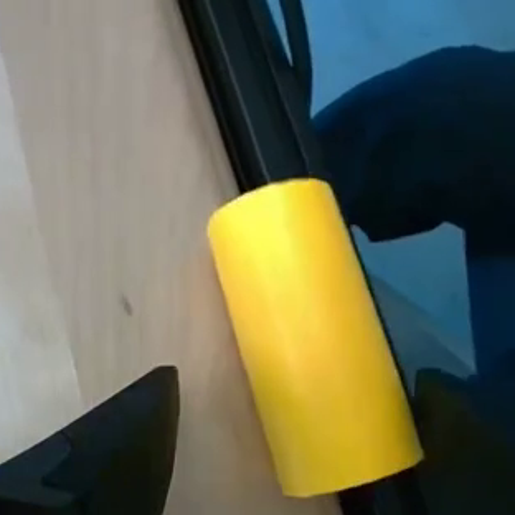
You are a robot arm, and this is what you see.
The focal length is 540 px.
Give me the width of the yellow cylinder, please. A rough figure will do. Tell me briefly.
roughly 3 cm
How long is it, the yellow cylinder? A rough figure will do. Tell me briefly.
Roughly 6 cm at its longest.
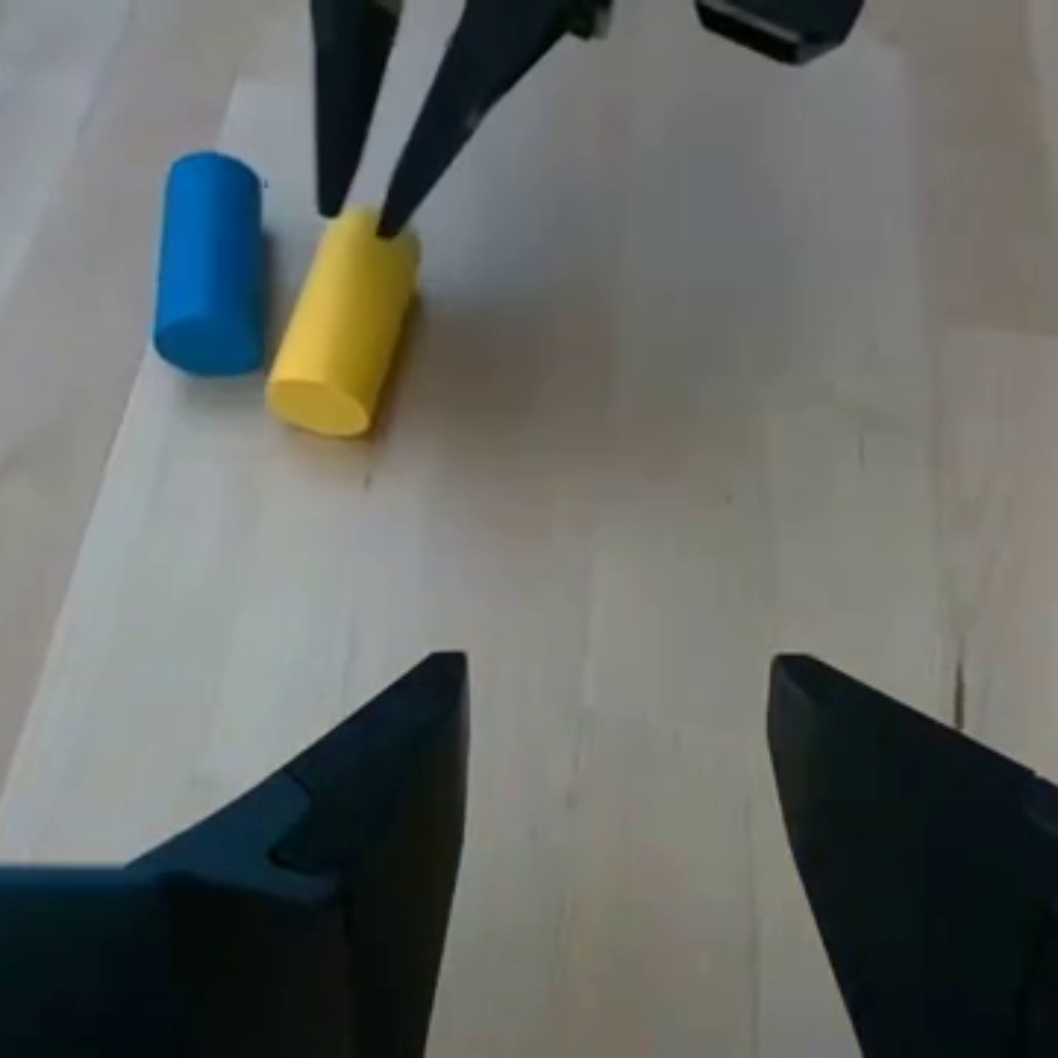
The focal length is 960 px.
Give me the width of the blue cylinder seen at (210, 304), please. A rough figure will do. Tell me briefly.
roughly 3 cm
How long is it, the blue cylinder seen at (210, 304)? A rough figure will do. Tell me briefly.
Roughly 7 cm at its longest.
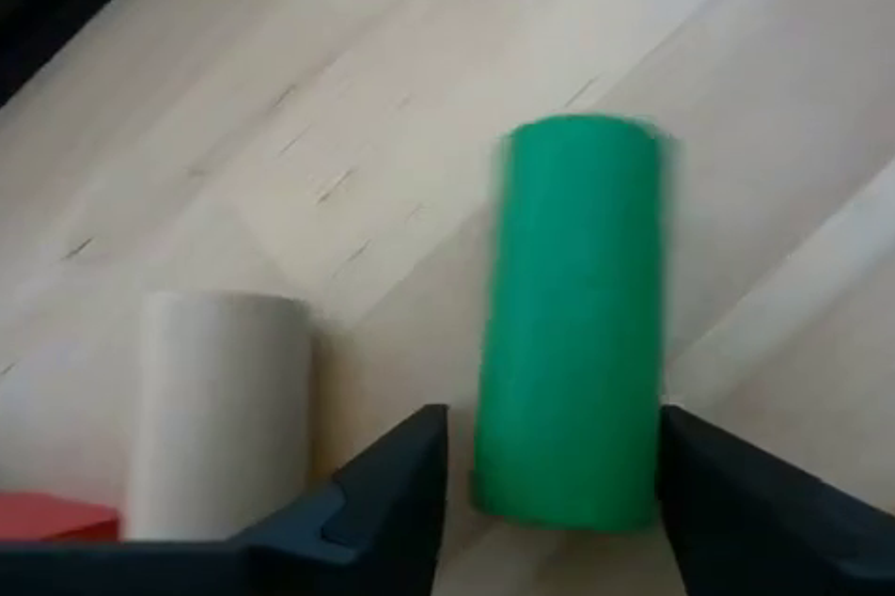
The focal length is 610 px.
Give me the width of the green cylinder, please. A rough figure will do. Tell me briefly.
roughly 3 cm
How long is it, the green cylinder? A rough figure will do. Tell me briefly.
Roughly 6 cm at its longest.
